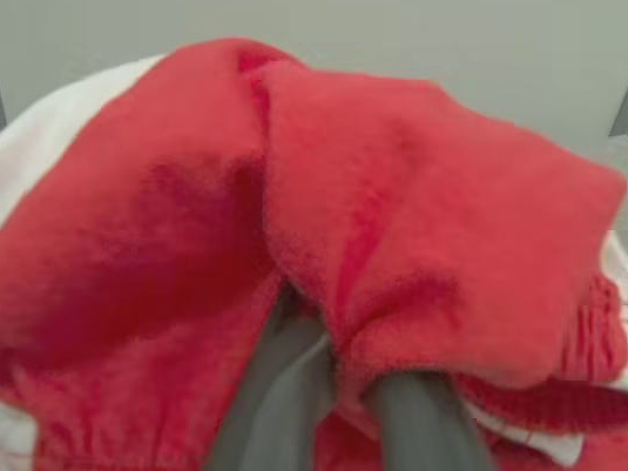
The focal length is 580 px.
### How far back from the lens is the spot at pixel (150,212)? (Unit: centimetres) Roughly is fine.
Approximately 9cm.

### Depth estimate for the spot at pixel (371,242), please. (Unit: centimetres) Roughly is fine.
8cm from the camera.

### At what distance from the camera does the spot at pixel (248,113) appear? (Unit: centimetres) Roughly is fine.
Roughly 9cm.

### Between the spot at pixel (371,242) and the spot at pixel (102,331), what's the distance? (Unit: centimetres) Roughly is fine.
I'd say 5cm.

### Work out how far the spot at pixel (349,180) is from the camera's viewpoint. (Unit: centimetres) Roughly is fine.
Roughly 9cm from the viewpoint.

### Kindly provide the distance between the spot at pixel (241,162) and the spot at pixel (264,266). (Unit: centimetres) Roughly is fine.
Straight line: 2cm.

